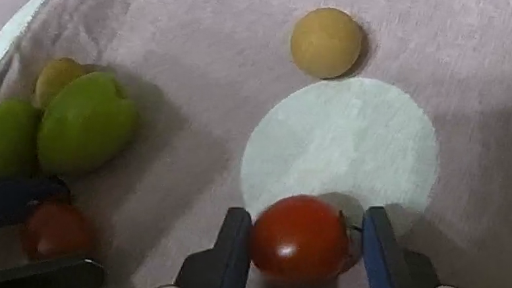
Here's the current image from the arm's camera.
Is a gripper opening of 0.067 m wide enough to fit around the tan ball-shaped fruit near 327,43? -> Yes
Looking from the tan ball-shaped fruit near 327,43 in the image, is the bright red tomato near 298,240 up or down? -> Down
